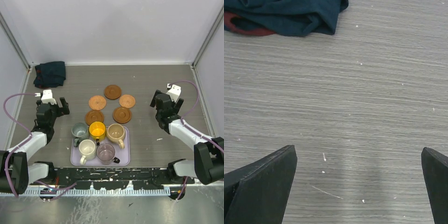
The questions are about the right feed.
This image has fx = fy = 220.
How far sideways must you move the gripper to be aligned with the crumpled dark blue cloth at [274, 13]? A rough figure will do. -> 0.12 m to the left.
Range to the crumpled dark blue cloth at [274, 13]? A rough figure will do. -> Approximately 0.29 m.
